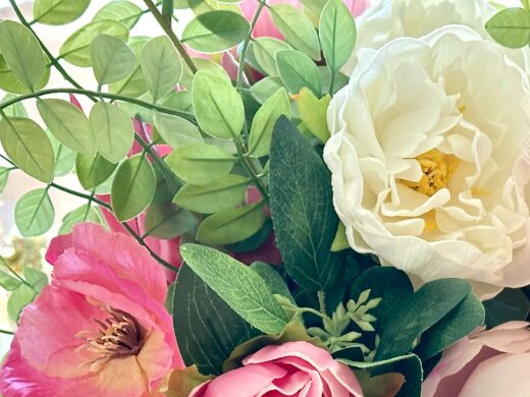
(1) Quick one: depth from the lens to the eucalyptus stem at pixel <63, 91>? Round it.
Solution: 61 cm
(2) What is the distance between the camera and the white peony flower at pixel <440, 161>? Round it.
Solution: 60 cm
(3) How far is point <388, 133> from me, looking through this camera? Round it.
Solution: 59 cm
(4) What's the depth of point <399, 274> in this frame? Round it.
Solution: 60 cm
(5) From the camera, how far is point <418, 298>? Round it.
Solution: 59 cm
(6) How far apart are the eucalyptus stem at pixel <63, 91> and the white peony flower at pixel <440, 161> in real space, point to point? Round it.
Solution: 14 cm
